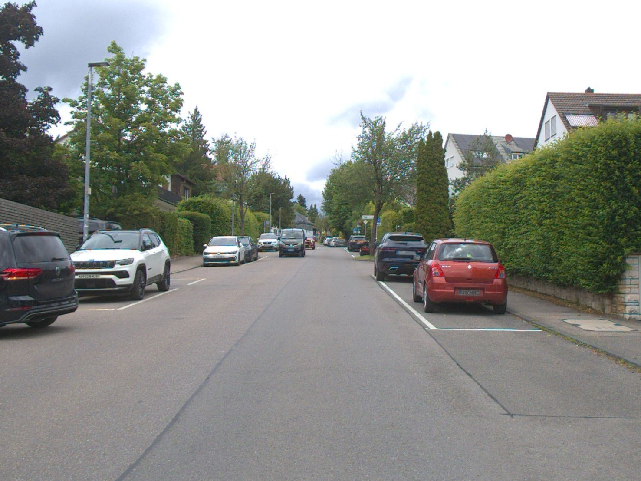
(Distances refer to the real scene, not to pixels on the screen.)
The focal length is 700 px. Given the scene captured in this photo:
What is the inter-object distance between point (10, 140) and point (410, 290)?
19.2m

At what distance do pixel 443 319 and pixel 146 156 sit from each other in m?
24.5

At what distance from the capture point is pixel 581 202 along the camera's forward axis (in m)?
14.1

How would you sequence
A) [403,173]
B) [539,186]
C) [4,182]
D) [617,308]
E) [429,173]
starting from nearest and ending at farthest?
[617,308]
[539,186]
[4,182]
[429,173]
[403,173]

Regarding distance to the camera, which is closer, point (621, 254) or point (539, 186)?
point (621, 254)

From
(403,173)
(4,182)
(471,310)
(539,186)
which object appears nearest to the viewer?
(471,310)

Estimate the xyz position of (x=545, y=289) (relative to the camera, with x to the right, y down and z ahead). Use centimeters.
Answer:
(598, 124, 1835)

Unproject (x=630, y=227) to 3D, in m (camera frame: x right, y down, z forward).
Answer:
(5.96, -0.23, 13.19)

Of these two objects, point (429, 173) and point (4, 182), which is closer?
point (4, 182)

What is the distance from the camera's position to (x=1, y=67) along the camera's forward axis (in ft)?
98.8

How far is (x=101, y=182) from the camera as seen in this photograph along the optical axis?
34033 mm

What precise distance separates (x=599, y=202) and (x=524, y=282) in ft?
22.0

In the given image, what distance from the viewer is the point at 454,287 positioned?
13897 millimetres

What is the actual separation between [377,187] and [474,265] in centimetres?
3569

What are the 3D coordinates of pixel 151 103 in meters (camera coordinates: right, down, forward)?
(-8.61, -6.65, 36.22)

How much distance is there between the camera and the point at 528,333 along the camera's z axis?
37.1ft

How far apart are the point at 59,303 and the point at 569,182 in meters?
10.2

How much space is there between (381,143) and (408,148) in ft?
7.73

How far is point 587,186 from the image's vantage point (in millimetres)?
13698

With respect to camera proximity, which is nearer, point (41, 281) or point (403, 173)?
point (41, 281)

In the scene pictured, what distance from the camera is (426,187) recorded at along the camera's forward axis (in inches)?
1661

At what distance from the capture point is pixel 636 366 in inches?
327

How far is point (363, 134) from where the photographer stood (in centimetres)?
4681
